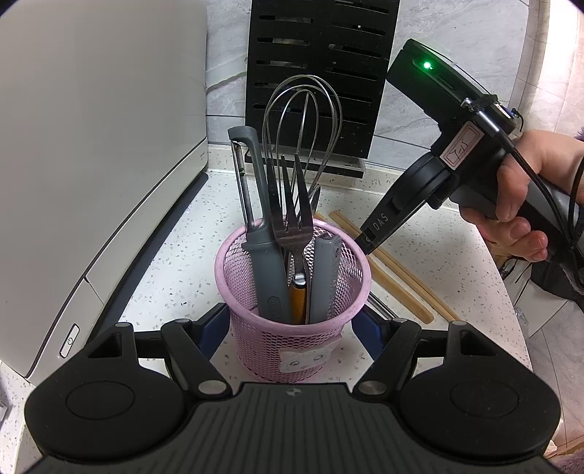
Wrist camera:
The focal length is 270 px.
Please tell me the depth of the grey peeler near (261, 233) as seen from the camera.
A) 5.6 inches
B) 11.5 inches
A
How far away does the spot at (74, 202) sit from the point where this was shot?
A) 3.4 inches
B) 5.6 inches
B
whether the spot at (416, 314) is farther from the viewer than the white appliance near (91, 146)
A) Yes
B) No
A
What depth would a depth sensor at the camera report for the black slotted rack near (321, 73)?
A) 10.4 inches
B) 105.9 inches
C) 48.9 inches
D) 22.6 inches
A
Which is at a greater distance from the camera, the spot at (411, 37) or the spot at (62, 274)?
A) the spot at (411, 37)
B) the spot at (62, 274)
A
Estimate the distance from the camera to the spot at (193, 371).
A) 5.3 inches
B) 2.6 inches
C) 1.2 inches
B
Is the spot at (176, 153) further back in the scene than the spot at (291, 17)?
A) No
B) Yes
B
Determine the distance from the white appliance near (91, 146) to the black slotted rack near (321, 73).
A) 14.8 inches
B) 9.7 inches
B
